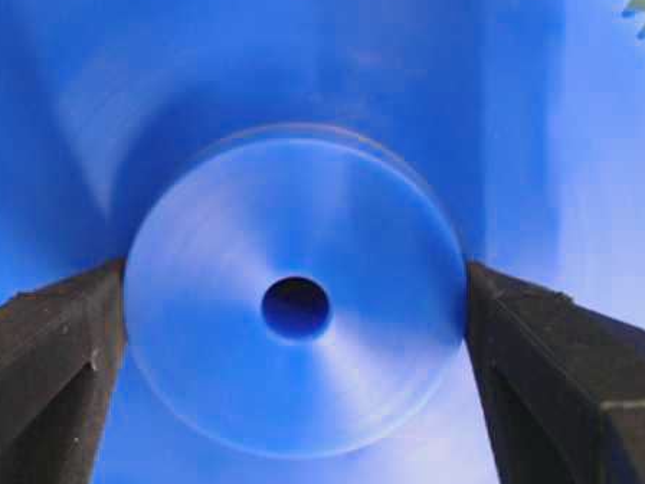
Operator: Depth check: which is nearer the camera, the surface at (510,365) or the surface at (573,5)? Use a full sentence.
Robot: Of the two, the surface at (510,365) and the surface at (573,5), the one nearest the camera is the surface at (510,365).
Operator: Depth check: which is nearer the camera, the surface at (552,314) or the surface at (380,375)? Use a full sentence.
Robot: Of the two, the surface at (552,314) and the surface at (380,375), the one nearest the camera is the surface at (552,314).
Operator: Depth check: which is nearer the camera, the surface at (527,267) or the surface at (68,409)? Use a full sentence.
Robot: Of the two, the surface at (527,267) and the surface at (68,409), the one nearest the camera is the surface at (68,409).
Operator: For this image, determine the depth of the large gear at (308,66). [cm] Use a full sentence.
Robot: The distance from the camera to the large gear at (308,66) comes out to 15.8 cm.
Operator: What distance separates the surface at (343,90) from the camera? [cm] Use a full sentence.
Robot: Measured from the camera, the surface at (343,90) is 16.0 cm away.
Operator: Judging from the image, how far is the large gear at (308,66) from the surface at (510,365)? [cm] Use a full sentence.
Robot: The direct distance between the large gear at (308,66) and the surface at (510,365) works out to 6.2 cm.
